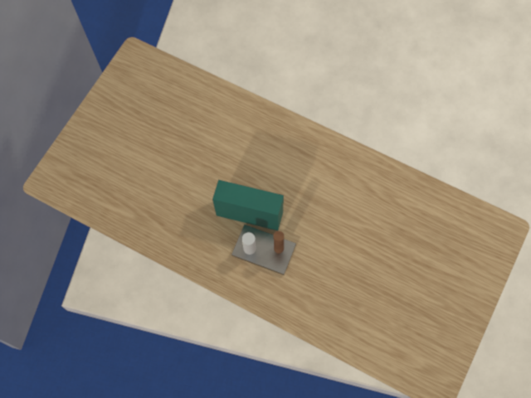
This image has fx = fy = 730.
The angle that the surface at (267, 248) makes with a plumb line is 90 deg.
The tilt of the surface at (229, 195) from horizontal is 0 deg.
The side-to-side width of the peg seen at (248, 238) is 16 mm.
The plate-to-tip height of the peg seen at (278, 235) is 51 mm.
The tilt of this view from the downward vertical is 21 deg.
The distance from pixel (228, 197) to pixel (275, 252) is 93 mm.
